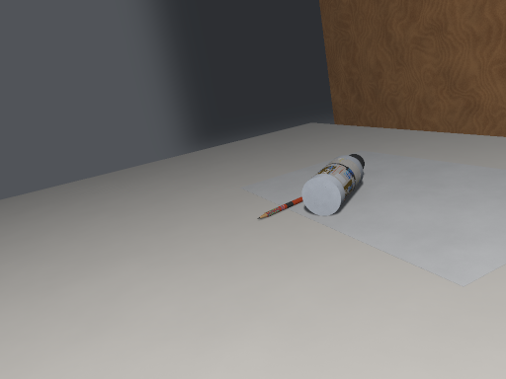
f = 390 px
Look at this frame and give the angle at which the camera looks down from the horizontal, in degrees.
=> 16
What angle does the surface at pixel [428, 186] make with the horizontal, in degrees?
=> 0
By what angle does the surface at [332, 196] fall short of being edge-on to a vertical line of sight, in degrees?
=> 0
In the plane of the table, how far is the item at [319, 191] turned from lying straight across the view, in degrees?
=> 60
